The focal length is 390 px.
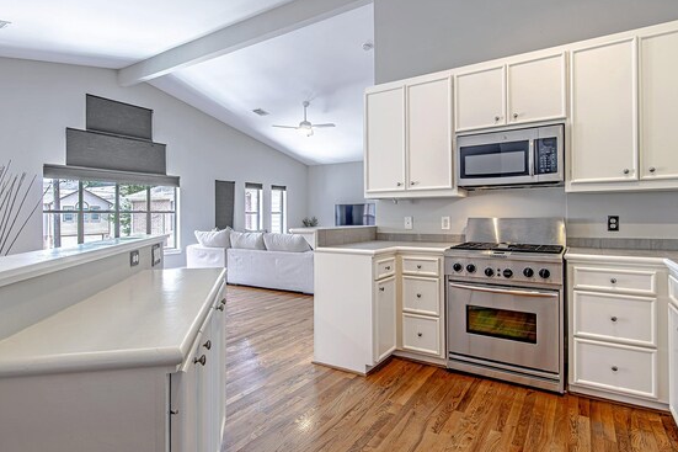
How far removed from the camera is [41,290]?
1225mm

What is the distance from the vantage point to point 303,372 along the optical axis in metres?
2.90

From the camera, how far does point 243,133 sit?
8868 millimetres

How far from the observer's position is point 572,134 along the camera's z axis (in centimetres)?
257

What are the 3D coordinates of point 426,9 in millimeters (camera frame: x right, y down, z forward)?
(770, -1914, 3389)

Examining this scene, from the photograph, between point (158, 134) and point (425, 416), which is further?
point (158, 134)

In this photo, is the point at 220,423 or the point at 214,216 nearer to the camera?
the point at 220,423

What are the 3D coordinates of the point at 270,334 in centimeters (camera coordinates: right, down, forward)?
(-67, 104, 380)

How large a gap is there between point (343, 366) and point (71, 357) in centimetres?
223

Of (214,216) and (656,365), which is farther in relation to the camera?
(214,216)

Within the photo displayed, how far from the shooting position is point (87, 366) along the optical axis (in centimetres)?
92

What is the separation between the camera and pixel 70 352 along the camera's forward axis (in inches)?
37.1

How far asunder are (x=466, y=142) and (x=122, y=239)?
7.87 feet

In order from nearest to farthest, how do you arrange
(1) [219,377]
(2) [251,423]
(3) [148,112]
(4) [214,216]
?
(1) [219,377], (2) [251,423], (3) [148,112], (4) [214,216]

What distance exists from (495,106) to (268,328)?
2.91 m

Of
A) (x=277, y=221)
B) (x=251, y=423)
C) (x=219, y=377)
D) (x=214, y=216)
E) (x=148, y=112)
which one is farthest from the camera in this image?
(x=277, y=221)

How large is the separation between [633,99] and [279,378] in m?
2.91

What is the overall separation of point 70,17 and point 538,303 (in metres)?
5.13

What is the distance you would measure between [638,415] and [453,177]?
1809mm

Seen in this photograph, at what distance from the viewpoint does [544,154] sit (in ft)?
8.62

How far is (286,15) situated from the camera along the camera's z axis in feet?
13.7

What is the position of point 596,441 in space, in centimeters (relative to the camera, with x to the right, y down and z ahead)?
(129, 108, 202)

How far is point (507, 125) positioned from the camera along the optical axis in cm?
278
